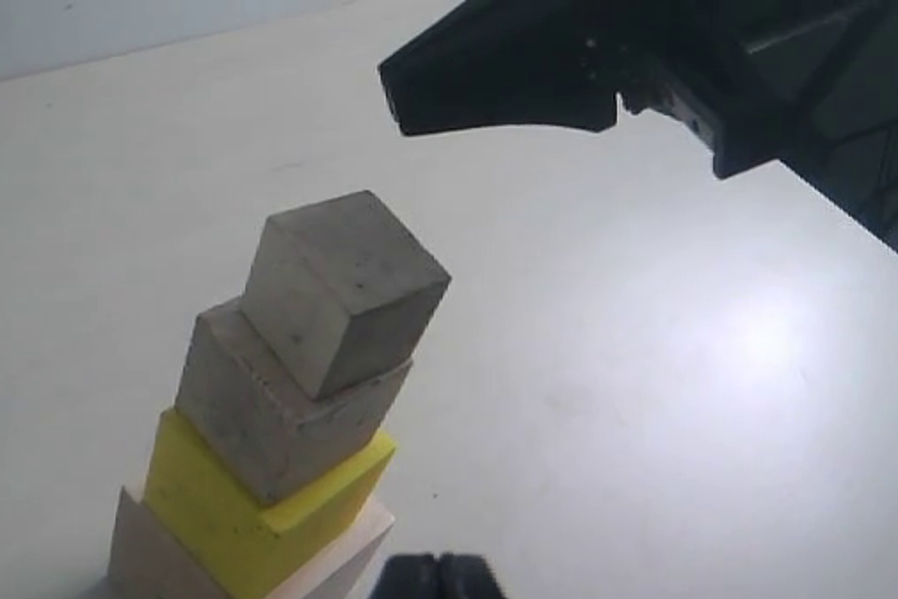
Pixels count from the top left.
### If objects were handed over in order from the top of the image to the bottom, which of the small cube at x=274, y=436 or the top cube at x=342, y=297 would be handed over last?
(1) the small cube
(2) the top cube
1

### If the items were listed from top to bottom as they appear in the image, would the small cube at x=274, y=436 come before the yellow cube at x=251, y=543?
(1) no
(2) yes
2

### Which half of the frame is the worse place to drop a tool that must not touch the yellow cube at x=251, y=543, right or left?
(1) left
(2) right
1

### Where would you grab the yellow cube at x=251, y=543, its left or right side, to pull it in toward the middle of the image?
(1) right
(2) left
1

